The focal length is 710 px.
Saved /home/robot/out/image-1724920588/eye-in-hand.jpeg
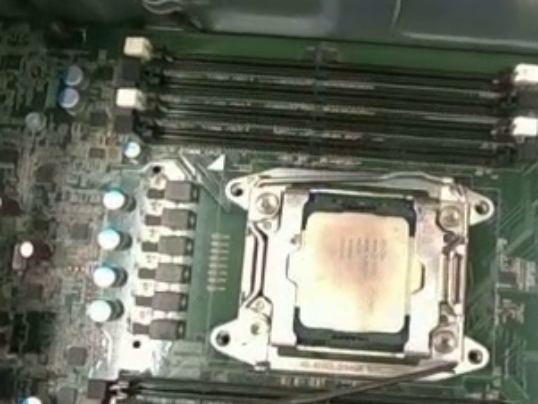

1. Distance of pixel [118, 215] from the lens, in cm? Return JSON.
{"estimate_cm": 28.5}
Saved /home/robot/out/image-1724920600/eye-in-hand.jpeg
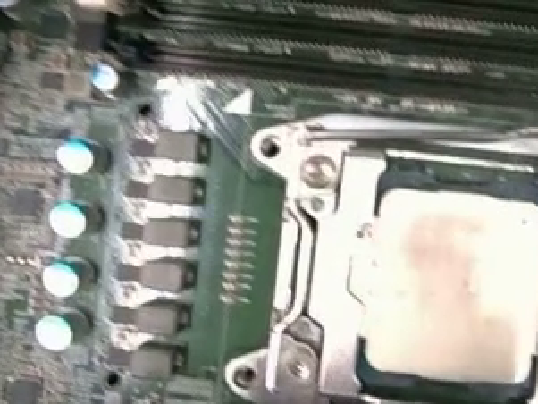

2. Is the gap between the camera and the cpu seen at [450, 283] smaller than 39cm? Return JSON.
{"estimate": true}
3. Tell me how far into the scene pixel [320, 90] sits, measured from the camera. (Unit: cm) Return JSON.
{"estimate_cm": 17.6}
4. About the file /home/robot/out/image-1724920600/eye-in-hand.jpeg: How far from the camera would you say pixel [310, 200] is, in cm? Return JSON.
{"estimate_cm": 17.3}
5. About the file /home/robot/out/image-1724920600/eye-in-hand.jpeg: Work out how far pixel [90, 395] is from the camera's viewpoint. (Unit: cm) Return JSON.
{"estimate_cm": 18.3}
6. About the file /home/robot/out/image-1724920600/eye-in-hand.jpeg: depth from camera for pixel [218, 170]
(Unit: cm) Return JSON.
{"estimate_cm": 17.9}
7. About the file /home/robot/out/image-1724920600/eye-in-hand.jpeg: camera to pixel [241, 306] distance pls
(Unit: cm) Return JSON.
{"estimate_cm": 17.8}
